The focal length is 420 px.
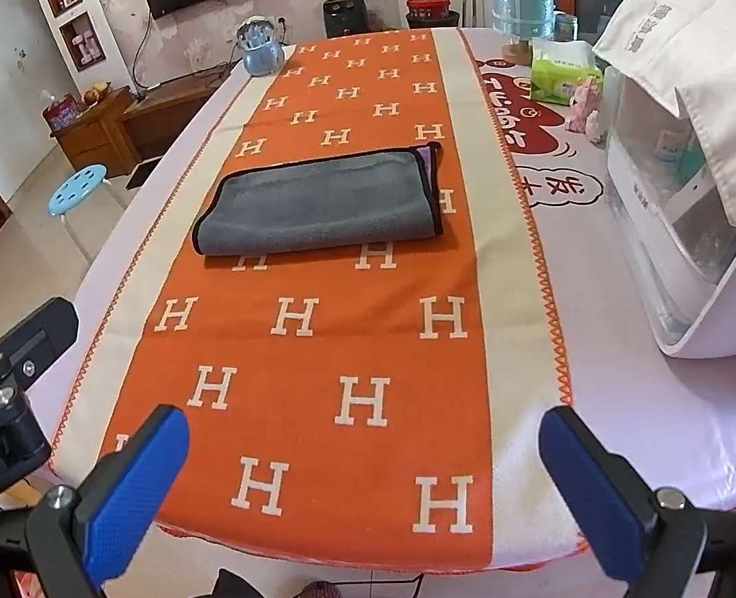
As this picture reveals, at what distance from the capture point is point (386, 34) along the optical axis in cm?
96.9

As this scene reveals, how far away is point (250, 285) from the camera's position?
0.46m

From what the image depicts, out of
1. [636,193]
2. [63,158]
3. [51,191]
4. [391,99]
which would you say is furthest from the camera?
[63,158]

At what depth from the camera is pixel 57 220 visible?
2.20 meters

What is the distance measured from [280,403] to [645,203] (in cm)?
37.3

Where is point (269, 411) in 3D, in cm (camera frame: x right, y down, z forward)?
(-8.8, 10.1, 35.6)

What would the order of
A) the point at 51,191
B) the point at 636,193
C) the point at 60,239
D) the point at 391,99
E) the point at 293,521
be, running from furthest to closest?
the point at 51,191, the point at 60,239, the point at 391,99, the point at 636,193, the point at 293,521

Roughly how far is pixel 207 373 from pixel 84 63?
294.5 cm

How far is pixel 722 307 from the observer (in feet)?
0.75

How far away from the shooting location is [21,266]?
6.484ft

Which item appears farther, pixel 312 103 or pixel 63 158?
pixel 63 158

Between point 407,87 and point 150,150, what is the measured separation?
2.23 metres

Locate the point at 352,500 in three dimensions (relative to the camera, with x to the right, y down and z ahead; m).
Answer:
(-0.012, 0.157, 0.298)

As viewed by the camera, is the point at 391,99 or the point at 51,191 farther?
the point at 51,191

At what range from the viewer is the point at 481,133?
0.58 metres

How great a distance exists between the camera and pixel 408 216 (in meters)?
0.44

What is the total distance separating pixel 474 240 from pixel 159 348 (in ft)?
1.21

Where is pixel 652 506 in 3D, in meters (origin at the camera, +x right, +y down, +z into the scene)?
(0.061, 0.045, 0.066)

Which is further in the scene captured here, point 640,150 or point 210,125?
point 210,125

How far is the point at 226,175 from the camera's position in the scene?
1.882ft

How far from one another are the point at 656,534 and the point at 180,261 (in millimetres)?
545

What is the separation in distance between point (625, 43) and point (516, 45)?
0.59 m

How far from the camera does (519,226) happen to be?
0.45 meters
